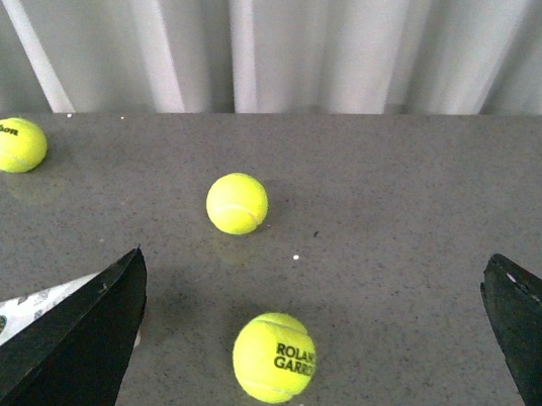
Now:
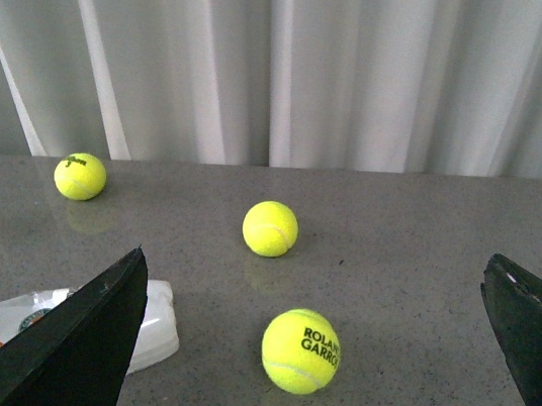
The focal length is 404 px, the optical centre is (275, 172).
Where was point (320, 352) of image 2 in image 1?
[294, 369]
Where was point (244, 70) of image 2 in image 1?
[196, 3]
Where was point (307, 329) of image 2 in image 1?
[280, 345]
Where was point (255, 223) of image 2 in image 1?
[220, 204]
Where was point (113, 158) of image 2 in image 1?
[54, 109]
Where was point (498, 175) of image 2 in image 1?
[484, 111]
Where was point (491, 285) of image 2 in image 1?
on the gripper
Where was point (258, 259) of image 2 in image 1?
[226, 236]
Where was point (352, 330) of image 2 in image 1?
[328, 316]
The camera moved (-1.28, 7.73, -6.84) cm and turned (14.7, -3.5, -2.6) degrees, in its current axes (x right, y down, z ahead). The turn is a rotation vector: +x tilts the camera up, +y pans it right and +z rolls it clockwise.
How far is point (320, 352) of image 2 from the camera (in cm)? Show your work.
Same point in image 1: (294, 369)
Lens distortion: small
Corrected for the turn = (294, 369) rotated by (-14.7, 3.5, 2.6) degrees = (311, 522)
Shift in y = 522 - 352 = 170 px
Pixels from centre = 522 - 172 = 350 px
Depth = (focal length × move down - pixels from centre × move ahead) / shift = (404 × 7.73 - 350 × (-6.84)) / 170 = (3122.92 - (-2394)) / 170 = 5516.92 / 170 = 32.5 cm
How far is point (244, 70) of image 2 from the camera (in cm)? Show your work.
Same point in image 1: (196, 3)
Lens distortion: small
Corrected for the turn = (196, 3) rotated by (-14.7, 3.5, 2.6) degrees = (231, 114)
Shift in y = 114 - 70 = 44 px
Pixels from centre = 114 - 172 = -58 px
Depth = (focal length × move down - pixels from centre × move ahead) / shift = (404 × 7.73 - (-58) × (-6.84)) / 44 = (3122.92 - 396.72) / 44 = 2726.2 / 44 = 62.0 cm
